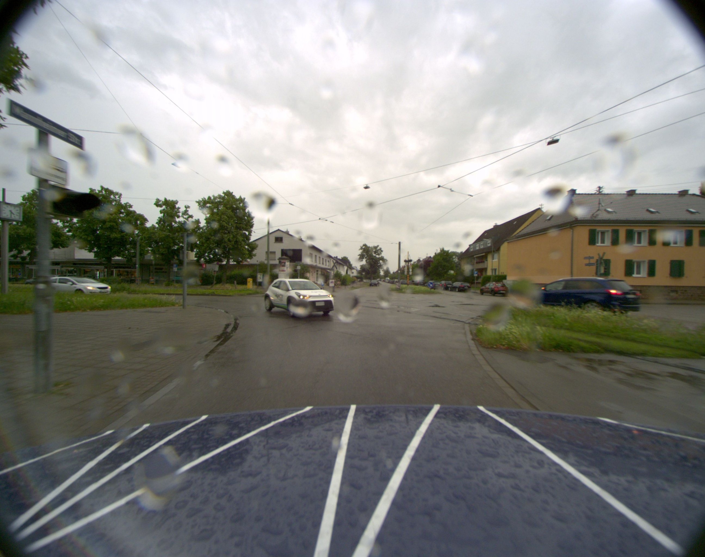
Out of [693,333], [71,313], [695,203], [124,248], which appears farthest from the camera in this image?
[124,248]

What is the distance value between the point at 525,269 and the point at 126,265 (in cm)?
5775

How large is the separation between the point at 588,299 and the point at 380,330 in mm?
10135

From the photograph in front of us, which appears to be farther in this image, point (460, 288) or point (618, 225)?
point (460, 288)

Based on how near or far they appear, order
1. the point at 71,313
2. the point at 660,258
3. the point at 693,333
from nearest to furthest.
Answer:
the point at 693,333 < the point at 71,313 < the point at 660,258

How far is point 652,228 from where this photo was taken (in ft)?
71.2

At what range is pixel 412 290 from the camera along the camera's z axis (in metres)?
28.2

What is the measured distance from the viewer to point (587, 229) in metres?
21.8

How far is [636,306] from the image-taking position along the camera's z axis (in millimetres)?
9900

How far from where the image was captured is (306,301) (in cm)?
975

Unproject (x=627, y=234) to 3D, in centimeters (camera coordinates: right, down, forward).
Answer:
(2400, -413, 2168)

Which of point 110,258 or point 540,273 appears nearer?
point 540,273

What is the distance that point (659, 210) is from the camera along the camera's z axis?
23.6m

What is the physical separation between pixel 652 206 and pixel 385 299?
2895cm

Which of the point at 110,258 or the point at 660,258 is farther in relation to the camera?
the point at 110,258

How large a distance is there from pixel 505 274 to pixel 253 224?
1360 inches

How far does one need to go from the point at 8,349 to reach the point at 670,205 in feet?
146

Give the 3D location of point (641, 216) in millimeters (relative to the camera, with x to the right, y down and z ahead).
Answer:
(26440, -5962, 22745)

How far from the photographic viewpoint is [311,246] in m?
42.3

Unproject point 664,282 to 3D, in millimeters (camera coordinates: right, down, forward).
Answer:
(27357, 145, 21804)

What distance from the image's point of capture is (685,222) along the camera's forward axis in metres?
21.5

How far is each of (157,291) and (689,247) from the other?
45.5 m

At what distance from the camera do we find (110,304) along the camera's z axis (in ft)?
39.5
